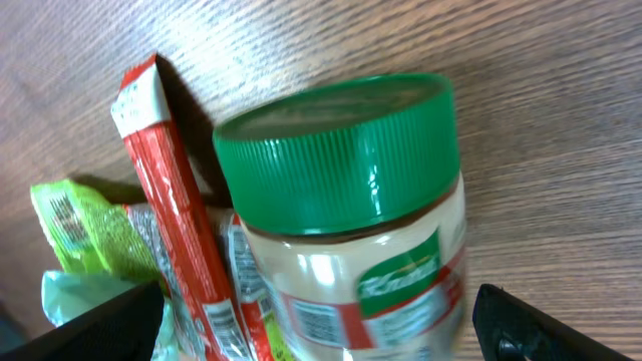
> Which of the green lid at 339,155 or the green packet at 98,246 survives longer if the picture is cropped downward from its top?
the green packet
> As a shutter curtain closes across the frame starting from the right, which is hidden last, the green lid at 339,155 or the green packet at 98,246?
the green packet
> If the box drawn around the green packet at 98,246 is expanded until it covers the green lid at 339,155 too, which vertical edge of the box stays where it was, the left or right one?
left
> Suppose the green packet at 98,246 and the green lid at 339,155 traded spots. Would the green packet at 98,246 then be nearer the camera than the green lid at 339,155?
yes
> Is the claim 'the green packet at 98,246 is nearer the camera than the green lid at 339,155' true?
no
